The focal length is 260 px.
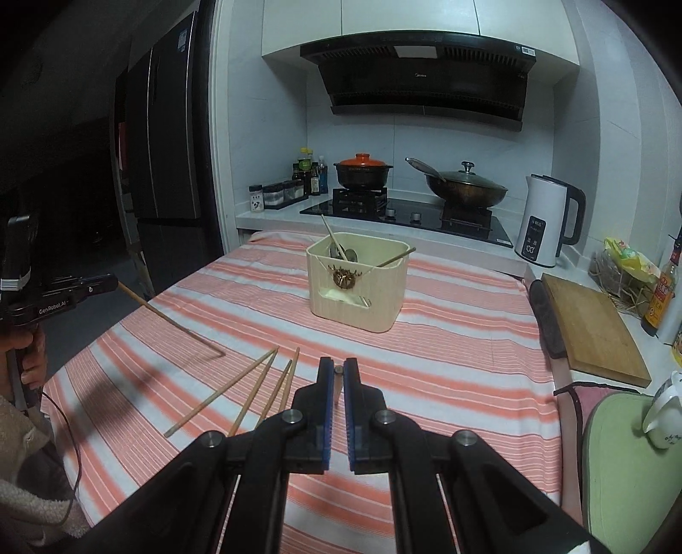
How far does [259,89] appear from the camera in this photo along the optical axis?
32.72 inches

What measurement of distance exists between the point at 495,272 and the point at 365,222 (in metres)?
0.43

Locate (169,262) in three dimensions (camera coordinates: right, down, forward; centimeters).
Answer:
(-95.7, -18.4, 127.1)

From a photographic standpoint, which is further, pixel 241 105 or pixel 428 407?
pixel 241 105

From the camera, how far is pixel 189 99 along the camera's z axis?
0.71 meters

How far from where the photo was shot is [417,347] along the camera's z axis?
0.41m

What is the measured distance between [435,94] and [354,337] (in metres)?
1.03

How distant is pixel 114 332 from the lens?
43.0cm

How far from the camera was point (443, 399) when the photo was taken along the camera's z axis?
1.041 feet

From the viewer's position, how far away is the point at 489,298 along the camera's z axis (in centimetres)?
52.3

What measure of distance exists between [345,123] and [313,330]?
1.16 metres

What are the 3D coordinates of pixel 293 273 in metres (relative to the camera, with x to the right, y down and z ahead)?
(-0.105, -0.050, 0.632)

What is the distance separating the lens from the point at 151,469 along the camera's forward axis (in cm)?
20.7

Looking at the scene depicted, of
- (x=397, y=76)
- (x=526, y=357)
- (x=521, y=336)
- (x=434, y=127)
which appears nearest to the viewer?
(x=526, y=357)

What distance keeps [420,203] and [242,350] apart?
101.5cm

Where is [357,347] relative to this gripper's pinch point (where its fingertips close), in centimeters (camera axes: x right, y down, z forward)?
(3.3, 5.0, 28.8)

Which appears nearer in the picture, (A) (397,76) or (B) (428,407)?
(B) (428,407)

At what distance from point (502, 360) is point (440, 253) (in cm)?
39.5

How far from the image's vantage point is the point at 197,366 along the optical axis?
372 millimetres

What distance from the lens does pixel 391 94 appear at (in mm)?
872

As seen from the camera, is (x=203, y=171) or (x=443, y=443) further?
(x=203, y=171)

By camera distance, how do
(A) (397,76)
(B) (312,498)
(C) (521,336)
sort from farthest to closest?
(A) (397,76) → (C) (521,336) → (B) (312,498)

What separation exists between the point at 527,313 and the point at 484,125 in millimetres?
938

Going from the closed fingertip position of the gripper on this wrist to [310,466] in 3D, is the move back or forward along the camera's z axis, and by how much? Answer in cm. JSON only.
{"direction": "back", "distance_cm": 6.4}

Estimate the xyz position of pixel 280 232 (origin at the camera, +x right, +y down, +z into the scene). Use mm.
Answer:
(-184, -202, 829)

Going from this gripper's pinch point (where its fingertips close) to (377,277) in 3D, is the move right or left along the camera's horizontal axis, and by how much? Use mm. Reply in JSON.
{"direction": "right", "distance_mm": 62}

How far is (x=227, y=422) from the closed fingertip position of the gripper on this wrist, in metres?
0.25
